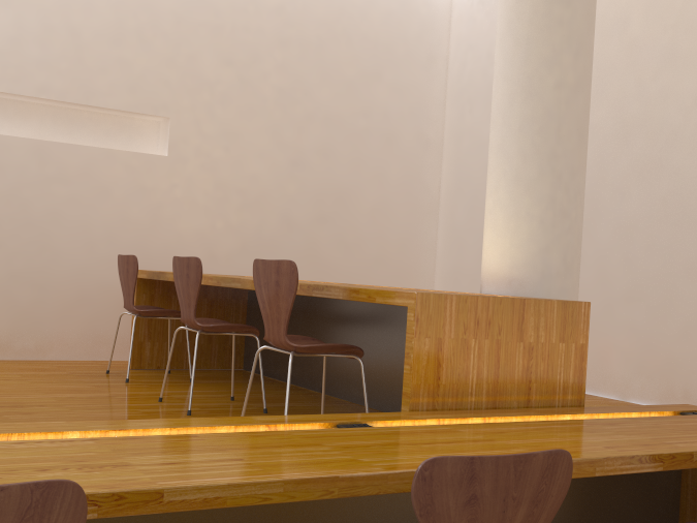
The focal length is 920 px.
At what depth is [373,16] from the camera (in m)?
7.03

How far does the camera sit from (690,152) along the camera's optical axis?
16.8 feet

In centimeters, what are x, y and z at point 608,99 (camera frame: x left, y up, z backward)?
(-165, 103, -574)

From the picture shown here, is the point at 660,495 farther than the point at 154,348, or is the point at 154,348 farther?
the point at 154,348

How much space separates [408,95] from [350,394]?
3190 mm

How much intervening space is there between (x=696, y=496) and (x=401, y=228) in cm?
407

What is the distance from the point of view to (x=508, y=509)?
176 cm

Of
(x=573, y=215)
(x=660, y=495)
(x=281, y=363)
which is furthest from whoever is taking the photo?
(x=281, y=363)

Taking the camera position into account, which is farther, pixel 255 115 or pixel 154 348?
pixel 255 115

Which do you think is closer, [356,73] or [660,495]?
[660,495]

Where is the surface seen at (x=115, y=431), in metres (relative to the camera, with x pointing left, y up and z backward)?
(0.57, -0.42, -2.30)

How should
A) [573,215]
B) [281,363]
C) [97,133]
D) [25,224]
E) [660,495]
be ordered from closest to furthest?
[660,495]
[573,215]
[281,363]
[25,224]
[97,133]

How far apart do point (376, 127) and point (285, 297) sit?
13.0 feet

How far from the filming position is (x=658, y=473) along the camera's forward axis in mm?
3390

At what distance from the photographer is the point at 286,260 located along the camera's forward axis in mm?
3263

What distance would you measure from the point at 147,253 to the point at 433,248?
2.30m

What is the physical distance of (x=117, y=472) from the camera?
1.83 metres

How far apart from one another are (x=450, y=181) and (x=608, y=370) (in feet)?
7.40

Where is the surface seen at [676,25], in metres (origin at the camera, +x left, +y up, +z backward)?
(-1.93, 1.39, -5.28)

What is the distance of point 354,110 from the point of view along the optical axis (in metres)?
6.97

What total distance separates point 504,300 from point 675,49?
294 cm

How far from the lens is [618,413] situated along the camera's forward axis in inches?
123

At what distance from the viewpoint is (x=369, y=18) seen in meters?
7.02
